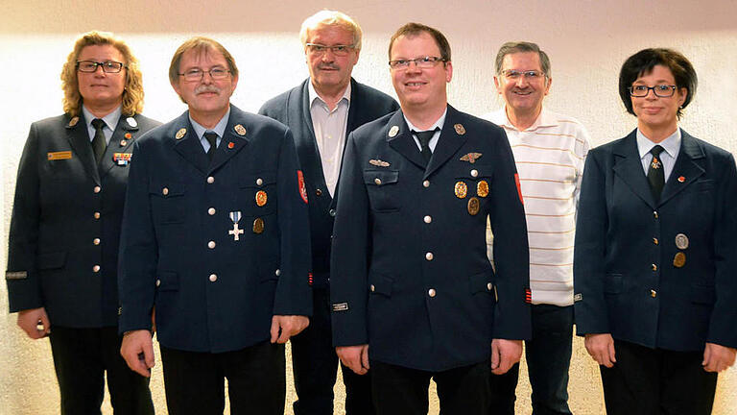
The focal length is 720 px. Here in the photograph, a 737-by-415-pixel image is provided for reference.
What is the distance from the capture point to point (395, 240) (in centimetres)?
238

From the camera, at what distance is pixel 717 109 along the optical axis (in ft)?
13.1

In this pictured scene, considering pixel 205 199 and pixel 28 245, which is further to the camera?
pixel 28 245

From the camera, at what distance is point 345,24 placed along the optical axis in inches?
119

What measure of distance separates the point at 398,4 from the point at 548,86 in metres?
1.22

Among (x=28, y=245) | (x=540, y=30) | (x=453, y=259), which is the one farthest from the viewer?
(x=540, y=30)

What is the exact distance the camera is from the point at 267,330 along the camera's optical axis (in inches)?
99.3

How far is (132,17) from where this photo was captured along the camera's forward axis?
4.09 metres

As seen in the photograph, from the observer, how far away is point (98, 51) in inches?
120

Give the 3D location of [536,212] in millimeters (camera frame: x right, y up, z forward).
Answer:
(704, -22, 3020)

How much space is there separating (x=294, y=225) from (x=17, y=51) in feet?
8.24

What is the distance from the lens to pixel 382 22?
13.4 feet

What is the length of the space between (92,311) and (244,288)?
2.57 ft

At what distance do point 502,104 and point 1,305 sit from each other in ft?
9.85

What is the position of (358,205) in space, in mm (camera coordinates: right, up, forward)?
(-34, 8, 2412)

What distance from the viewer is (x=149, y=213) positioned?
253cm

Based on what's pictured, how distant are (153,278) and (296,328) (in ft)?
1.75

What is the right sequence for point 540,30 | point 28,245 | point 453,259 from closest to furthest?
point 453,259, point 28,245, point 540,30

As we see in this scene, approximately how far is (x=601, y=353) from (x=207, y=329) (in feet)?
4.51

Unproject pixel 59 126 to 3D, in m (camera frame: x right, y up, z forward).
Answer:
(-1.30, 0.34, 3.04)

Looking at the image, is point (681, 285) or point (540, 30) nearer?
point (681, 285)

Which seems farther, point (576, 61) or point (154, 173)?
point (576, 61)

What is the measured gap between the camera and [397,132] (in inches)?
96.5
